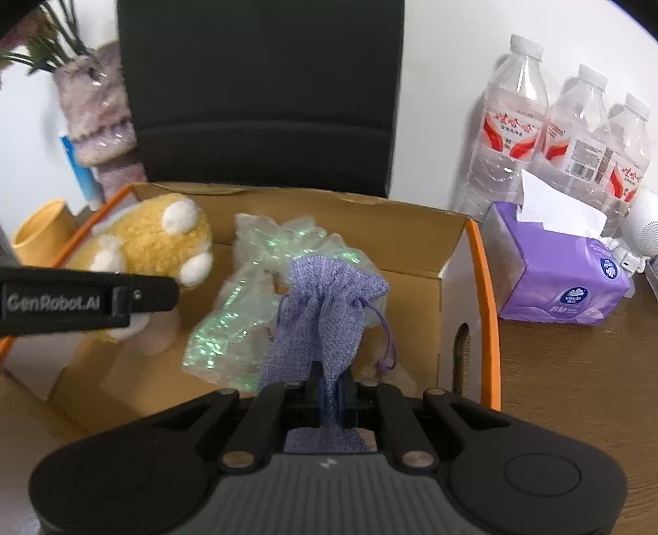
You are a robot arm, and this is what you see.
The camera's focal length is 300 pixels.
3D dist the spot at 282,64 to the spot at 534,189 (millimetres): 228
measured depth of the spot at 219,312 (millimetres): 193
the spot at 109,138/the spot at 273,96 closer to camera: spot at 273,96
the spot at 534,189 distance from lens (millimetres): 211
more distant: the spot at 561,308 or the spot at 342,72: spot at 561,308
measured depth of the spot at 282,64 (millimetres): 167
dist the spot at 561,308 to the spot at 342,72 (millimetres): 256
